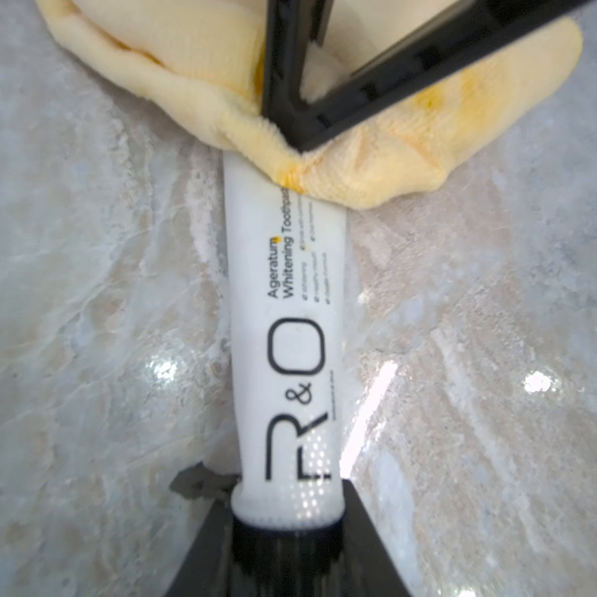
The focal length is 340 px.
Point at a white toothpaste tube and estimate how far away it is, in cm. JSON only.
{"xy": [286, 229], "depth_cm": 9.8}
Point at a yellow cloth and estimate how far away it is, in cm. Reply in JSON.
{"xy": [180, 50], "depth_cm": 9.9}
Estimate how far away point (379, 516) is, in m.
0.106
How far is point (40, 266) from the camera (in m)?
0.101
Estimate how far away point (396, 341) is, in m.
0.120
